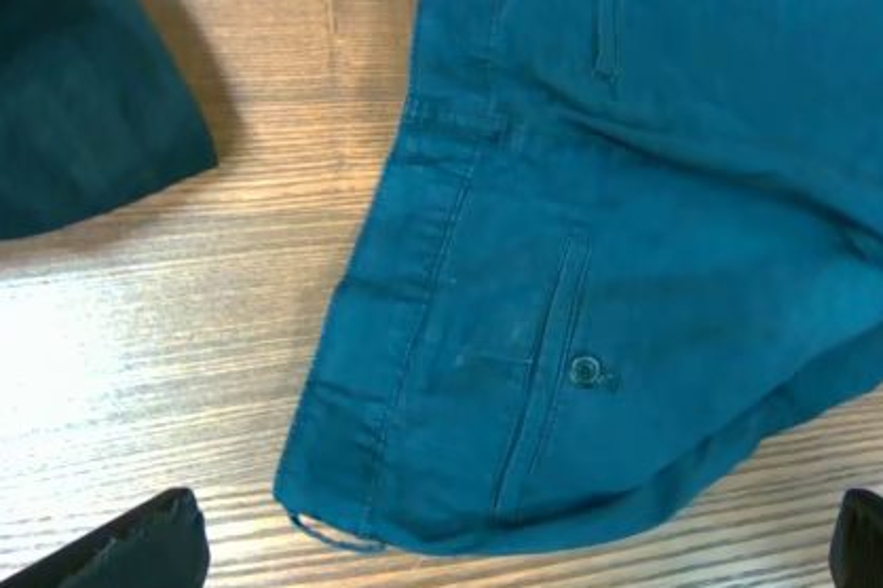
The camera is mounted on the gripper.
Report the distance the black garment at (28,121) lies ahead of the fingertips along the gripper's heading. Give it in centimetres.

approximately 17.1 centimetres

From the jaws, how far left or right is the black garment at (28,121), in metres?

left 0.176 metres

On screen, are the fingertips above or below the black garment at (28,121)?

below

